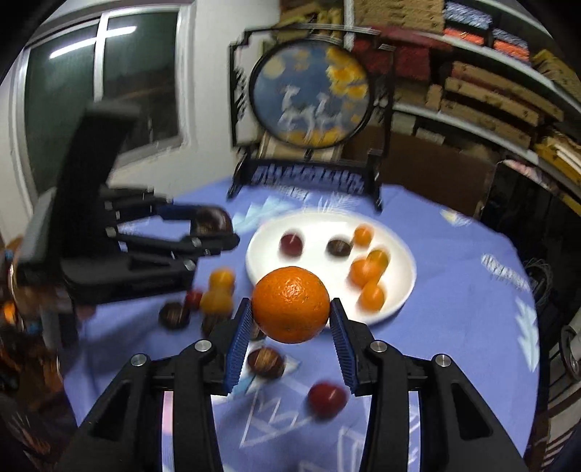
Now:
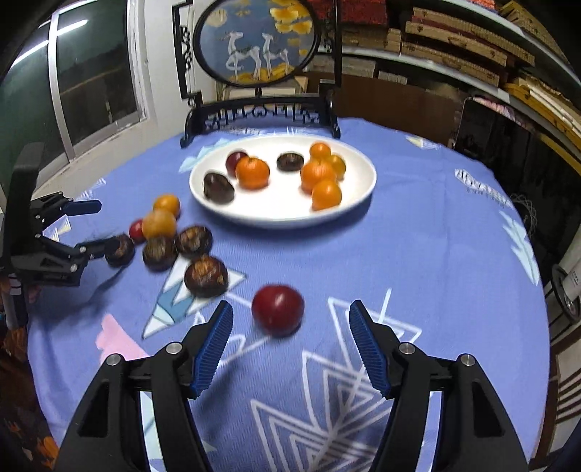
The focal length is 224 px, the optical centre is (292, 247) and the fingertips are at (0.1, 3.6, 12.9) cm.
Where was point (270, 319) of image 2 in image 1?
[321, 406]
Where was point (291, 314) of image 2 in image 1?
[337, 404]
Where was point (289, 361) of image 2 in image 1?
[330, 434]
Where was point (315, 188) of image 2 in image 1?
[363, 290]
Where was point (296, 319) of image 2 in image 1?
[340, 407]
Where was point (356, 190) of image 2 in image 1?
[397, 291]
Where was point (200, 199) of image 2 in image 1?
[257, 278]
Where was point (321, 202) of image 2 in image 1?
[367, 304]
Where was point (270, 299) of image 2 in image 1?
[325, 394]
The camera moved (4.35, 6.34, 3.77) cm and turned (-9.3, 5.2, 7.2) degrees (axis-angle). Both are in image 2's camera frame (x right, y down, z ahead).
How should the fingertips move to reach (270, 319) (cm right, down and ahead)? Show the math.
Match in image 1: (321, 406)
Lens distortion: too large to triangulate
Depth ≈ 14.5 cm
Right of the camera ≈ -1.5 cm
Down from the camera ≈ 4.8 cm
Offset = (right, down, depth) − fingertips = (-1.5, 4.8, 14.5) − (0.1, 3.6, 12.9) = (-1.6, 1.2, 1.6) cm
Would the fingertips close on that exact spot? maybe
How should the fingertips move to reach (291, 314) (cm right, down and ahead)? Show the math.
Match in image 1: (337, 404)
Lens distortion: too large to triangulate
Depth ≈ 14.6 cm
Right of the camera = (x − centre x) × depth / focal length = (291 − 292) × 14.6 / 224 = -0.1 cm
Down from the camera = (y − centre y) × depth / focal length = (314 − 247) × 14.6 / 224 = 4.4 cm
Offset = (right, down, depth) − fingertips = (-0.1, 4.4, 14.6) − (0.1, 3.6, 12.9) = (-0.2, 0.8, 1.7) cm
Would the fingertips close on that exact spot? maybe
